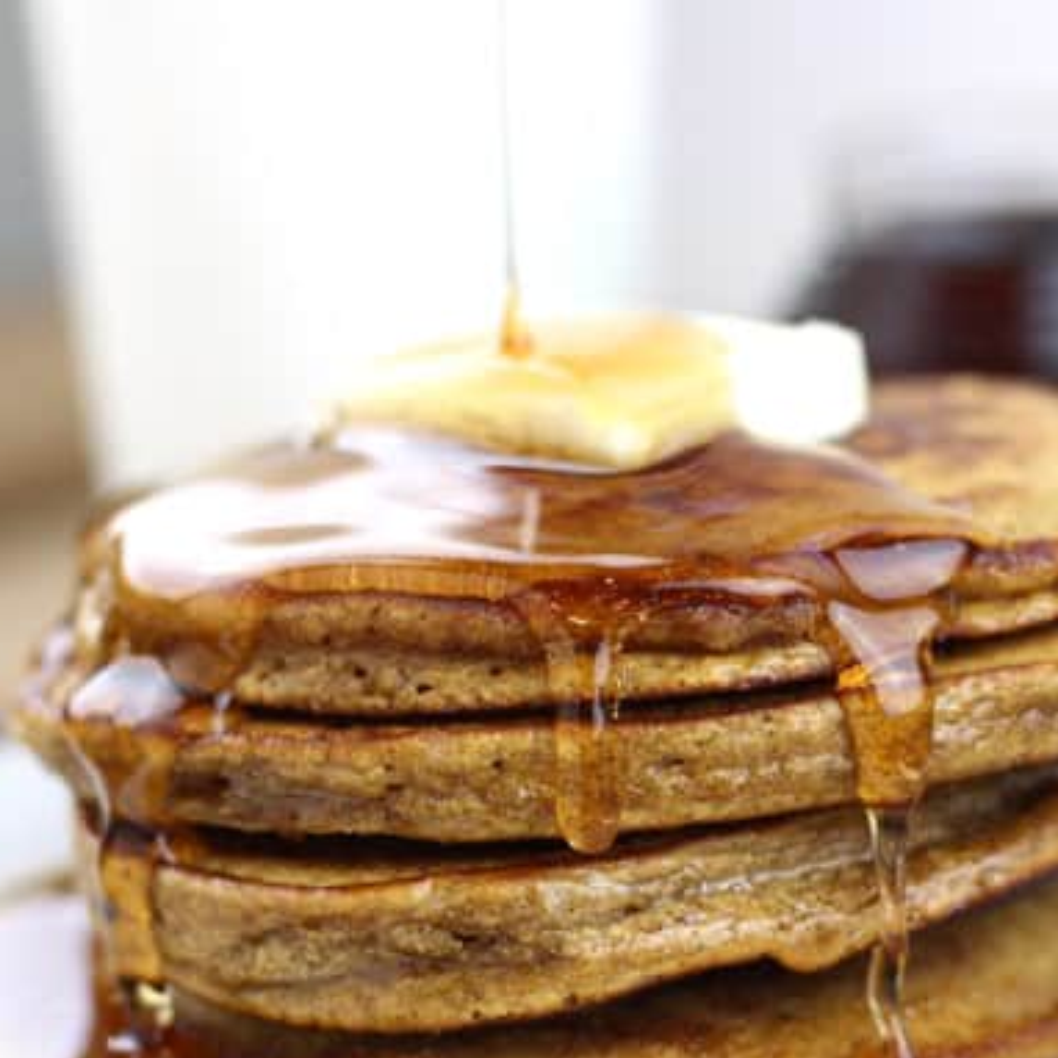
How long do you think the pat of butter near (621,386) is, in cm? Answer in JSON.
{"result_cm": 4.9}
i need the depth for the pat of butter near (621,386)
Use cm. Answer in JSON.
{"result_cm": 32.5}
